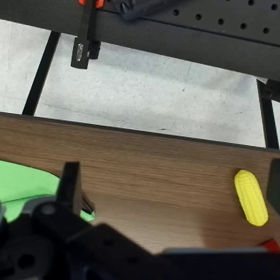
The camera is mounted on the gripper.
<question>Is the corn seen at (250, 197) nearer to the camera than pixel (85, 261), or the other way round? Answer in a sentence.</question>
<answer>Between pixel (85, 261) and the corn seen at (250, 197), the one closer to the camera is pixel (85, 261).</answer>
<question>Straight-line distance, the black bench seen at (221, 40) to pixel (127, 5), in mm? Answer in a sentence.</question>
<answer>The distance of the black bench seen at (221, 40) from pixel (127, 5) is about 128 millimeters.</answer>
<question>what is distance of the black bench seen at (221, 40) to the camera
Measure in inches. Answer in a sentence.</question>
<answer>The black bench seen at (221, 40) sits 17.5 inches from the camera.</answer>
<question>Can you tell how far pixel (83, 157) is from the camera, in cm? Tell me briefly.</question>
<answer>In camera coordinates, pixel (83, 157) has a depth of 52.8 centimeters.</answer>
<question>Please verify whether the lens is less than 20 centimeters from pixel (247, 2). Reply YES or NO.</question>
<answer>NO</answer>
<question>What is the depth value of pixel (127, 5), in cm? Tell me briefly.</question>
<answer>Pixel (127, 5) appears at a camera distance of 40.1 centimeters.</answer>
